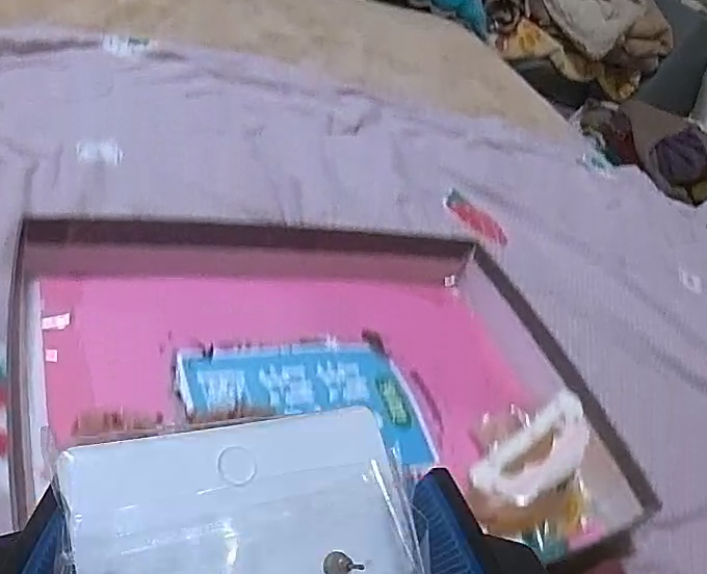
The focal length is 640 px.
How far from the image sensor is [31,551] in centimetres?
8.1

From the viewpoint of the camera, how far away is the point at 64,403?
0.869 feet

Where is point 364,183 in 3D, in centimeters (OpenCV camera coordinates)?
(1.0, -8.4, 51.7)

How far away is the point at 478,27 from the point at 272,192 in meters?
1.011

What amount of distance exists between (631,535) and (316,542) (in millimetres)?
292

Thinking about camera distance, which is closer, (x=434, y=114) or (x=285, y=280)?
(x=285, y=280)

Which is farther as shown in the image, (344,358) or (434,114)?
(434,114)

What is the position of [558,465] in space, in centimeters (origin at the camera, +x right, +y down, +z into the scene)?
(10.2, 8.4, 29.3)

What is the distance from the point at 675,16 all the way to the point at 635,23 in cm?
22.3

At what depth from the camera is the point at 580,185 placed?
711mm

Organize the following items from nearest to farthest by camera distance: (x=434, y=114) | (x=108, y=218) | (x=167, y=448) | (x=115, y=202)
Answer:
(x=167, y=448)
(x=108, y=218)
(x=115, y=202)
(x=434, y=114)

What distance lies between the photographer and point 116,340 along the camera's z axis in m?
0.306

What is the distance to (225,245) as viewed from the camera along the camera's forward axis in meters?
0.365

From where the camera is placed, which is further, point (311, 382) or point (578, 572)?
point (311, 382)

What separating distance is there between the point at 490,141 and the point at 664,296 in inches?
10.54

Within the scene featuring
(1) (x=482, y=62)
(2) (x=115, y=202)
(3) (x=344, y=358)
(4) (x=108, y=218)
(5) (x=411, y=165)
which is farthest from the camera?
(1) (x=482, y=62)

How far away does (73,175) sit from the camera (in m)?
0.388

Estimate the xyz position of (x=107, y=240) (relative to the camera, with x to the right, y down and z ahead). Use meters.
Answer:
(-0.132, -0.026, 0.330)

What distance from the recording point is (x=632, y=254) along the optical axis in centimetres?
61.9

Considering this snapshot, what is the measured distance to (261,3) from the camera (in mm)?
896

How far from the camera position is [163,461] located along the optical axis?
10.8 cm

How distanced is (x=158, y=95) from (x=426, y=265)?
27.3 centimetres

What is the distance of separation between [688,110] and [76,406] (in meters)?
2.085
